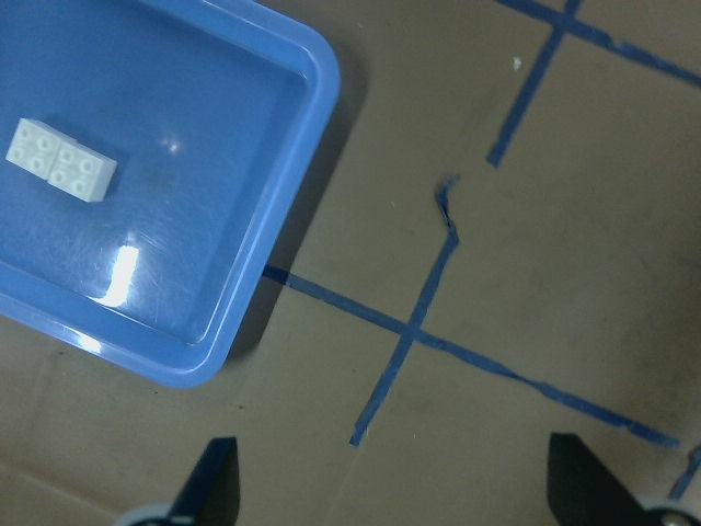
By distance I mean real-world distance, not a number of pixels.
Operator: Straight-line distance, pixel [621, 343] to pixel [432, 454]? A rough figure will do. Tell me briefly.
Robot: Estimated: 16 cm.
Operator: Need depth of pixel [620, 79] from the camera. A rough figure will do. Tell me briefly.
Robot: I'd estimate 34 cm.
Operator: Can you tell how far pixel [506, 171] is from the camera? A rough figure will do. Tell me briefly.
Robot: I'd estimate 36 cm.
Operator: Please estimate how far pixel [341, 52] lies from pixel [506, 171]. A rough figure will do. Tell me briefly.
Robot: I'd say 14 cm.
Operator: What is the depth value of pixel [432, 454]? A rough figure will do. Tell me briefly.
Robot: It's about 39 cm away.
